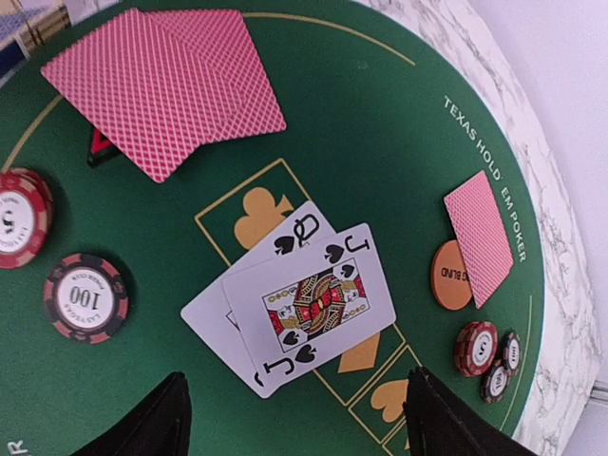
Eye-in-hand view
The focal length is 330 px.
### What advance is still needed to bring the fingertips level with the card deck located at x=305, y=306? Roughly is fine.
About 7 cm.

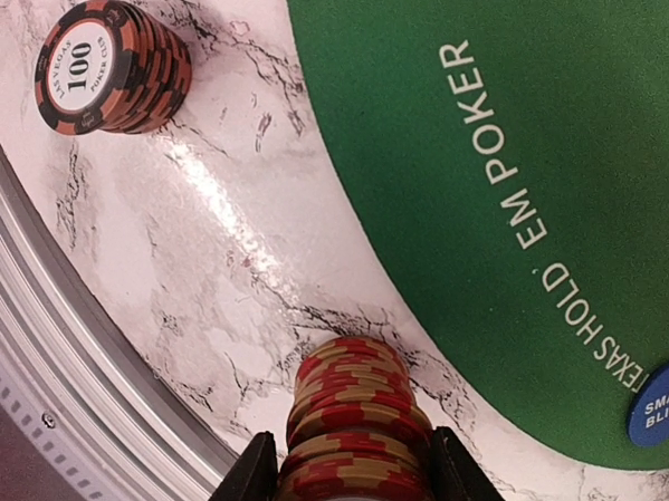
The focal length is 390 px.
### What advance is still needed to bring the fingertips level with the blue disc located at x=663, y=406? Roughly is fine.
About 2 cm.

